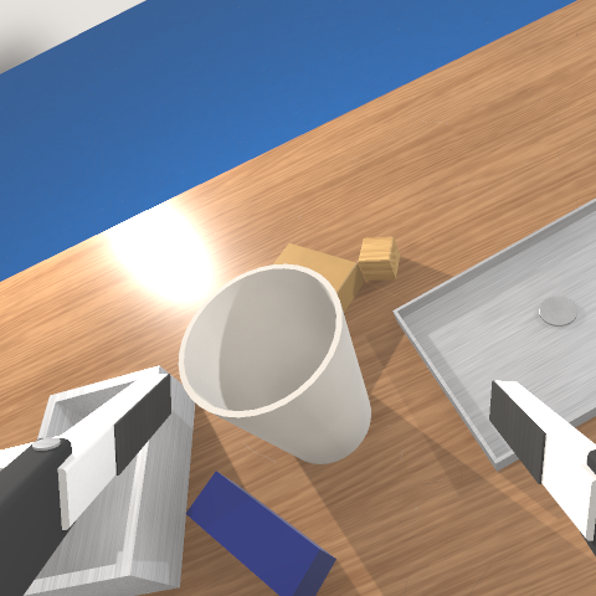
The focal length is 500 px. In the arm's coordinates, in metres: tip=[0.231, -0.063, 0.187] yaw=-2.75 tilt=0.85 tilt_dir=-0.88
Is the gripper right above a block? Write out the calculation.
Block: at (261, 539)
Where the gripper would land if it went straight down: (421, 521)
Offset right in the picture ≈ -0.080 m
Offset up in the picture ≈ -0.010 m
Picture right, in the arm's axes = (cos(yaw), sin(yaw)) = (cos(-2.75), sin(-2.75)) = (-0.924, -0.382)
Picture up, in the arm's axes = (-sin(yaw), cos(yaw)) = (0.382, -0.924)
Move = offset right × picture right + offset up × picture up = -0.080 × (-0.924, -0.382) + (-0.010) × (0.382, -0.924) = (0.070, 0.040) m
Target = tip + move = (0.231, -0.063) + (0.070, 0.040) = (0.301, -0.023) m
Length of the move = √(0.070² + 0.040²) = 0.081 m
Lined up (within 0.02 m)? 0.081 ≥ 0.02, so no
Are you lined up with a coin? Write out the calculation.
Coin: at (558, 311)
Where the gripper would land if it went straight down: (421, 521)
Offset right in the picture ≈ 0.095 m
Offset up in the picture ≈ 0.115 m
Picture right, in the arm's axes = (cos(yaw), sin(yaw)) = (cos(-2.75), sin(-2.75)) = (-0.924, -0.382)
Picture up, in the arm's axes = (-sin(yaw), cos(yaw)) = (0.382, -0.924)
Move = offset right × picture right + offset up × picture up = 0.095 × (-0.924, -0.382) + 0.115 × (0.382, -0.924) = (-0.044, -0.143) m
Target = tip + move = (0.231, -0.063) + (-0.044, -0.143) = (0.187, -0.206) m
Length of the move = √((-0.044)² + (-0.143)²) = 0.150 m
Lined up (within 0.02 m)? 0.150 ≥ 0.02, so no
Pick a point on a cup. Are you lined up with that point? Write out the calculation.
Cup: at (273, 358)
Where the gripper would land if it went straight down: (421, 521)
Offset right in the picture ≈ -0.077 m
Offset up in the picture ≈ 0.090 m
Picture right, in the arm's axes = (cos(yaw), sin(yaw)) = (cos(-2.75), sin(-2.75)) = (-0.924, -0.382)
Picture up, in the arm's axes = (-sin(yaw), cos(yaw)) = (0.382, -0.924)
Move = offset right × picture right + offset up × picture up = -0.077 × (-0.924, -0.382) + 0.090 × (0.382, -0.924) = (0.106, -0.054) m
Target = tip + move = (0.231, -0.063) + (0.106, -0.054) = (0.337, -0.117) m
Length of the move = √(0.106² + (-0.054)²) = 0.119 m
Lined up (within 0.02 m)? 0.119 ≥ 0.02, so no
